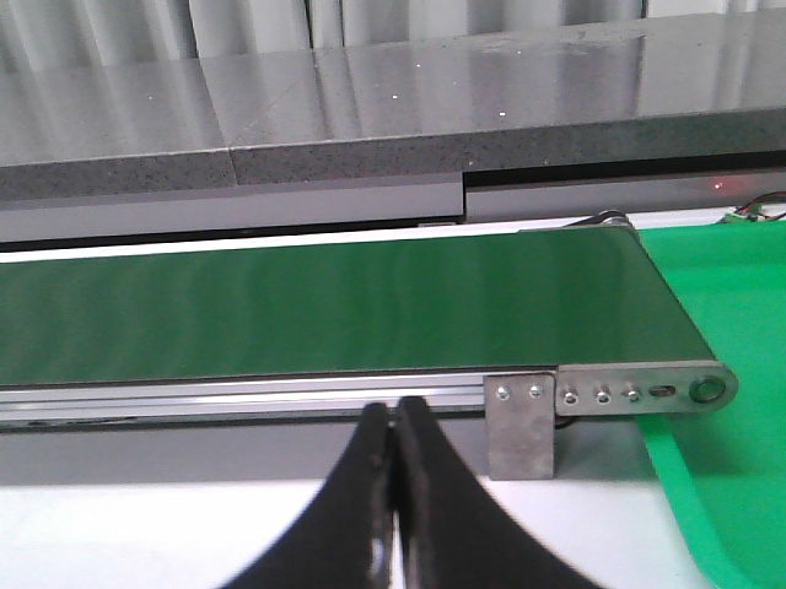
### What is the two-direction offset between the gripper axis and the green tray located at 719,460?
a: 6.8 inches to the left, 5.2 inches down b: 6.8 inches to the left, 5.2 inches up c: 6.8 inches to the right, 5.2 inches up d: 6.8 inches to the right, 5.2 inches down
d: 6.8 inches to the right, 5.2 inches down

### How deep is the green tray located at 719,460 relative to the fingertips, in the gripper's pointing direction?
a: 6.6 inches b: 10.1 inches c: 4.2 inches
a: 6.6 inches

